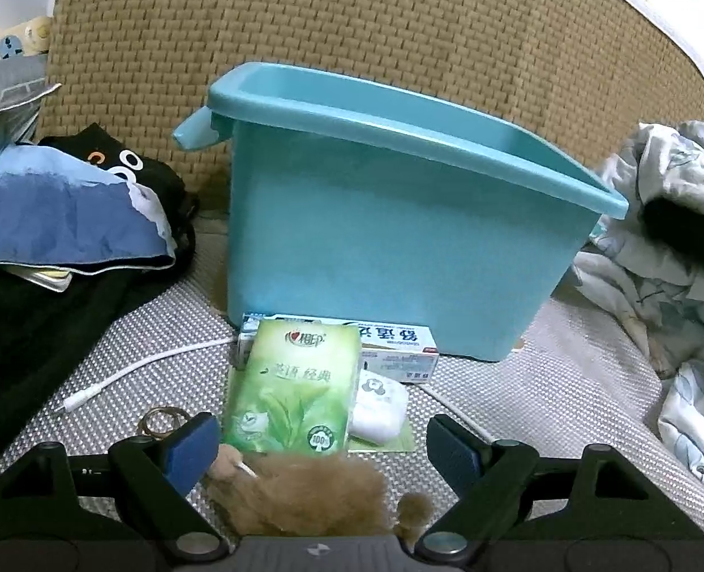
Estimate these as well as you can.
Next: the point at (x=260, y=275) or the point at (x=497, y=363), which is closer to the camera?
The point at (x=260, y=275)
Please identify which of the point at (x=325, y=325) and the point at (x=34, y=525) is nearest the camera.
The point at (x=34, y=525)
depth from camera for the point at (x=145, y=378)
Report lengths in cm.
About 21.8 centimetres
please estimate depth for the point at (x=249, y=56)
Report lengths in cm.
About 38.3 centimetres
Let me check the distance from the point at (x=34, y=525) to the point at (x=497, y=363). Report lengths in cm.
About 31.5 centimetres
what depth is the point at (x=443, y=556) at
Report lengths in cm.
About 5.4 centimetres
